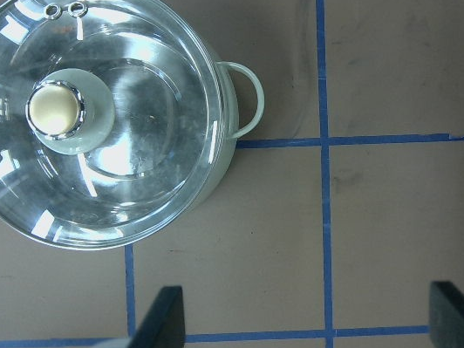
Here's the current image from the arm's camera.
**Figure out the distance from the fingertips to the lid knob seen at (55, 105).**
~23.8 centimeters

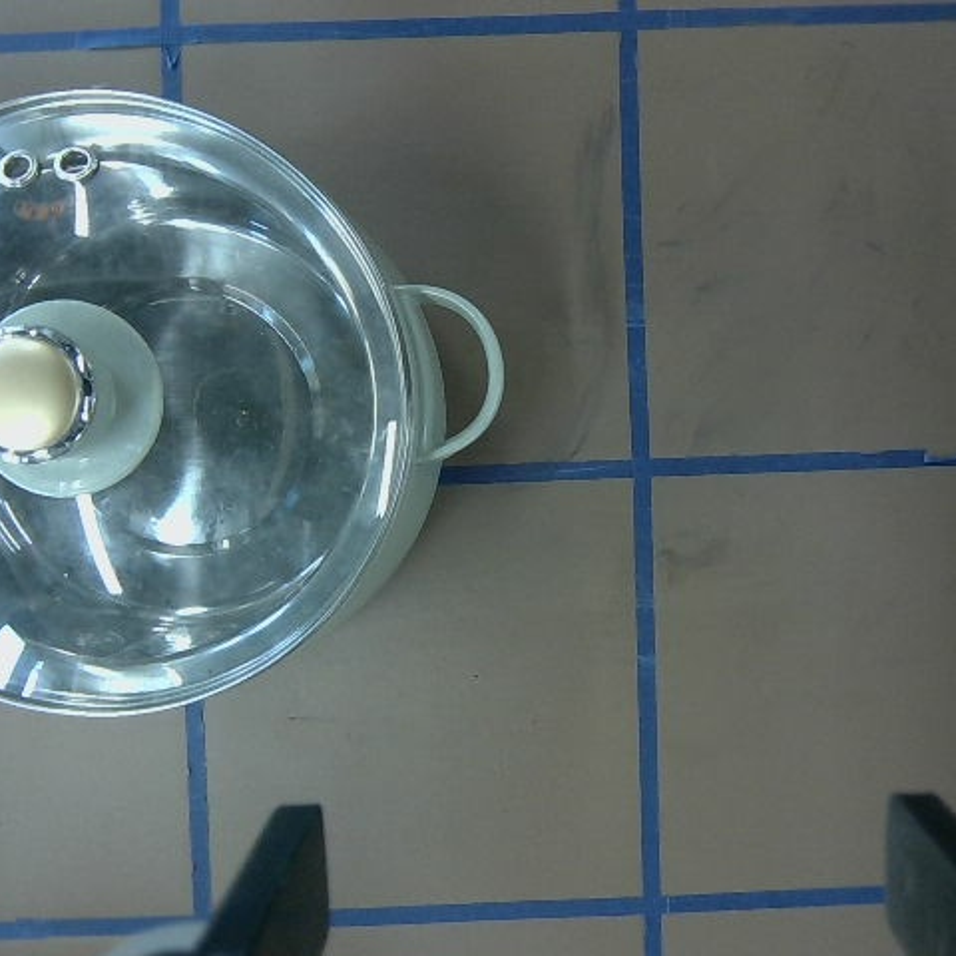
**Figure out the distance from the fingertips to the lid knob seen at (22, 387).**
~24.1 centimeters

